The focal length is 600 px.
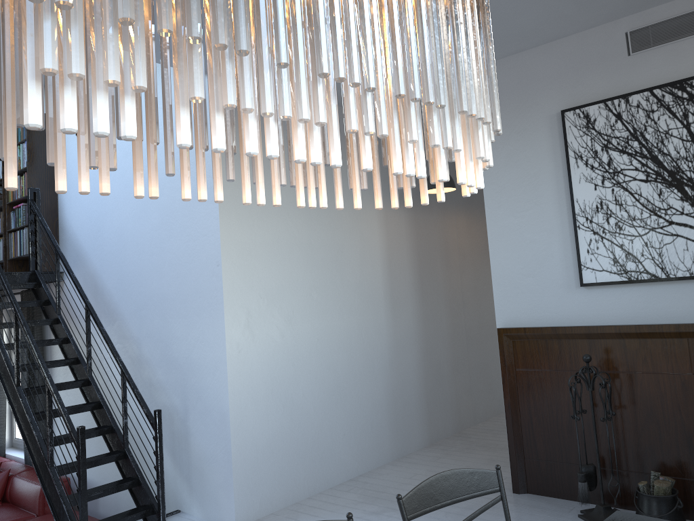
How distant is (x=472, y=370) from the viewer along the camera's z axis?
22.5ft

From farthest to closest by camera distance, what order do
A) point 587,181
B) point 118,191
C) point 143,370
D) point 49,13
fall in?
1. point 118,191
2. point 143,370
3. point 587,181
4. point 49,13

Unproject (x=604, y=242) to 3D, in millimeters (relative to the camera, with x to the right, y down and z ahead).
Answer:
(1777, 42, 4138)

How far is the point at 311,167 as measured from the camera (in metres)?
0.89

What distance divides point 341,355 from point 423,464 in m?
1.27

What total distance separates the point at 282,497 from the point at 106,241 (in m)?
2.73

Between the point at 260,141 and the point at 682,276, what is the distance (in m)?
3.76

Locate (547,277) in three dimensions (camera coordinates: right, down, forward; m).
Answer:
(1.48, 0.30, 4.43)

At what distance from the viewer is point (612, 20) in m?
4.15

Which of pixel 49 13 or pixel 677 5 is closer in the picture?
pixel 49 13

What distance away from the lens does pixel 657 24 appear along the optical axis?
158 inches

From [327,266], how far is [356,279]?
40 cm

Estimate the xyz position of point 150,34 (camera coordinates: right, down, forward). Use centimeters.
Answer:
(-24, -25, 74)

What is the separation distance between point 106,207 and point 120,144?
1.98 ft

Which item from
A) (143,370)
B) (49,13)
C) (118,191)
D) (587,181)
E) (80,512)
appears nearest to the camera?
(49,13)

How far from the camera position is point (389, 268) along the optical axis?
589 cm

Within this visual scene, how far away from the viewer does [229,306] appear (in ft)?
14.3

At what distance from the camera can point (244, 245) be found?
4.54m

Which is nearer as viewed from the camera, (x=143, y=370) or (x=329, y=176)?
(x=143, y=370)

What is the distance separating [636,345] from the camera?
3.99 m

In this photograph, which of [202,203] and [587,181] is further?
[202,203]

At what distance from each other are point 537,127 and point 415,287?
7.42 feet

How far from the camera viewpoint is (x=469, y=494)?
6.50ft
